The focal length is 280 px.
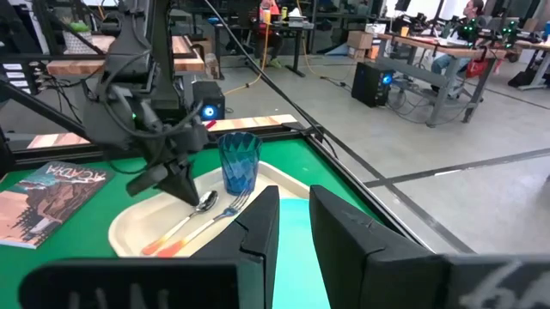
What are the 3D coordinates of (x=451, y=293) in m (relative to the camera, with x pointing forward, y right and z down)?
(0.038, 0.024, 0.019)

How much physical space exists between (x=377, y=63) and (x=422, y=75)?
62.7cm

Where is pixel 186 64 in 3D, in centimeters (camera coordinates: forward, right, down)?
(160.5, -49.1, -50.7)

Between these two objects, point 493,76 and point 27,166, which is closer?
point 27,166

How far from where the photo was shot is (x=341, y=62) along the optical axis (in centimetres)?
569.4

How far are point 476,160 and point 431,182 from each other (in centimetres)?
73.0

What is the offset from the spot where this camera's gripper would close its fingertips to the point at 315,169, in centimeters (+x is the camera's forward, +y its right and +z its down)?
(59.7, 9.7, 2.2)

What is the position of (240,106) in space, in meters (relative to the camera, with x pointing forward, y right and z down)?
(3.388, -0.393, -0.570)

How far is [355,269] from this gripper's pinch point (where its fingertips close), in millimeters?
45

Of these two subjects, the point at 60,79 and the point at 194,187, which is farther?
the point at 60,79

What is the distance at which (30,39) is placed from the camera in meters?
1.561

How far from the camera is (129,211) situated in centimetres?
50.6

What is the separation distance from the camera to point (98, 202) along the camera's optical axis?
55.7 centimetres

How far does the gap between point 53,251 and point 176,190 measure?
0.713 ft

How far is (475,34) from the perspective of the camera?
9.766ft

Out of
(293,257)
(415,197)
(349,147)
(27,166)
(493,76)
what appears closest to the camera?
(293,257)

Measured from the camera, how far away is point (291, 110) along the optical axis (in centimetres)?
334.3

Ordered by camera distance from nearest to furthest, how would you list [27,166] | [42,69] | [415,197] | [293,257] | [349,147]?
[293,257] < [27,166] < [42,69] < [415,197] < [349,147]

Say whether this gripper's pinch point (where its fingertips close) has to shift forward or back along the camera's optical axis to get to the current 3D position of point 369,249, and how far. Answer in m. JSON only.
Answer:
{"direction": "back", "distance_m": 0.048}

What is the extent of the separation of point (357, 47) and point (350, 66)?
0.636 metres

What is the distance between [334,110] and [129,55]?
323.9cm

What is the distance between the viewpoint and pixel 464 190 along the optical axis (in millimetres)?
2162

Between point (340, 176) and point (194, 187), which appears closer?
point (194, 187)

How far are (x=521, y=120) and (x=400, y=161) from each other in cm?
234.7

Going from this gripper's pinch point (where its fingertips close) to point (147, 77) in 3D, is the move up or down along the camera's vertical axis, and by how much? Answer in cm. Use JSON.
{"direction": "up", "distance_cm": 13.6}

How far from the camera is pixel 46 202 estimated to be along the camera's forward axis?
21.12 inches

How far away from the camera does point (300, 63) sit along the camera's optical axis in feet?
17.710
